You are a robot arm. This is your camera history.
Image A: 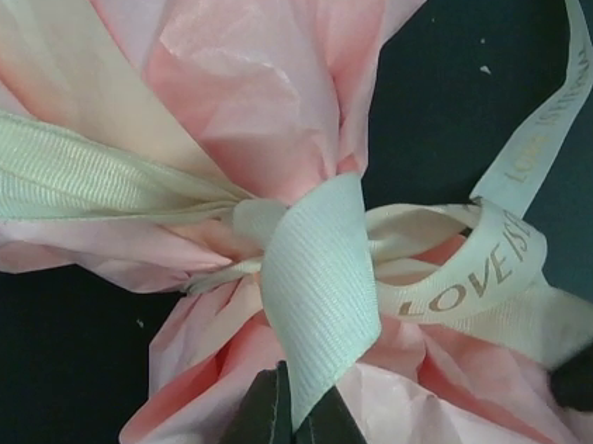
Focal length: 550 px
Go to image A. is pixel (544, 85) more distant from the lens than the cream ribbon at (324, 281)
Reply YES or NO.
YES
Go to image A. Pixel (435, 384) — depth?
0.135 metres
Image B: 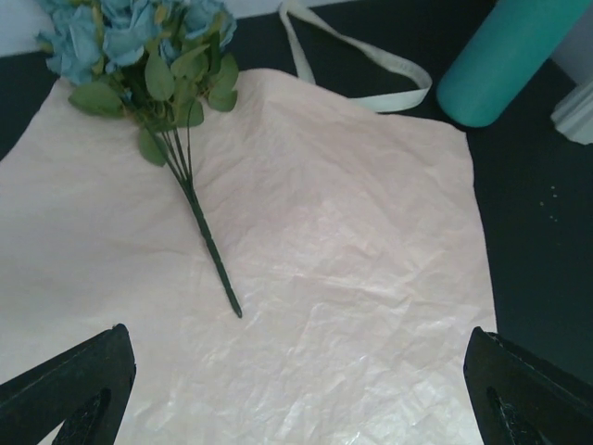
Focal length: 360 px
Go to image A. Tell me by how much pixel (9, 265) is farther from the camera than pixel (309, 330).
0.051 metres
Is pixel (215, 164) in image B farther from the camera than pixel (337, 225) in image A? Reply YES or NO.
YES
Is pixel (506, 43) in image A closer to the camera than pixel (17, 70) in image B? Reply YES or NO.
YES
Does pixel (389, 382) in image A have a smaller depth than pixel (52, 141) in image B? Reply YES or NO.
YES
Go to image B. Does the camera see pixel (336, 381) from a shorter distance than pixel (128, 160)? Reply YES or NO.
YES
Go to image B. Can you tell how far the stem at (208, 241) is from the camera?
0.369 metres
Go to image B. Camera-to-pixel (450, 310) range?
0.389 metres
